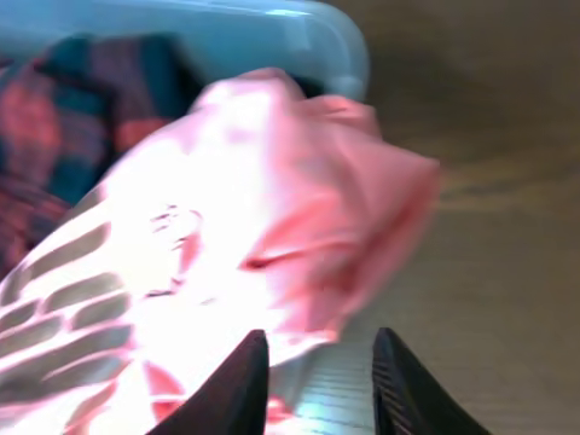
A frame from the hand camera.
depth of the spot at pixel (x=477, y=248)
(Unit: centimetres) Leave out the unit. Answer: 26.8
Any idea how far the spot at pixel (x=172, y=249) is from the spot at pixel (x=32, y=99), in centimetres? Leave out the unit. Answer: 13.9
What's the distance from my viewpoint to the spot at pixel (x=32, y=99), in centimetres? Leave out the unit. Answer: 21.8
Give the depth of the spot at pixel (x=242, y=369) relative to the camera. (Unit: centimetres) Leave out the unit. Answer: 7.2
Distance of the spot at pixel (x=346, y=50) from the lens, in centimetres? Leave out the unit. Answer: 16.2
